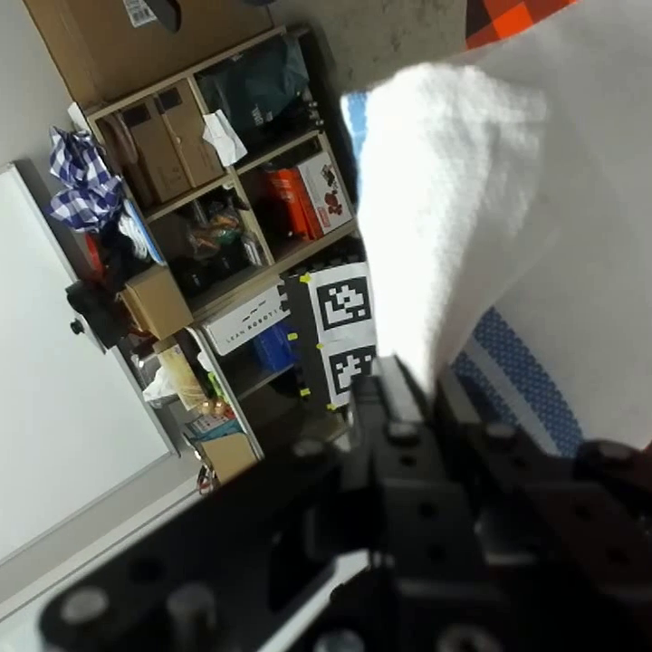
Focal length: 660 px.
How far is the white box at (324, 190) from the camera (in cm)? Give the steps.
True size ≈ 24.9 cm
Endpoints: (311, 158), (339, 226)
Size in the image = √((339 - 311)² + (226 - 158)²) = 74 px
Depth = focal length × true size / size in the image = 660 × 24.9 / 74 = 222.1 cm
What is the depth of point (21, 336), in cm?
198.5
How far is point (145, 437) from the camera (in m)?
2.25
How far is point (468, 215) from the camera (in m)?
0.16
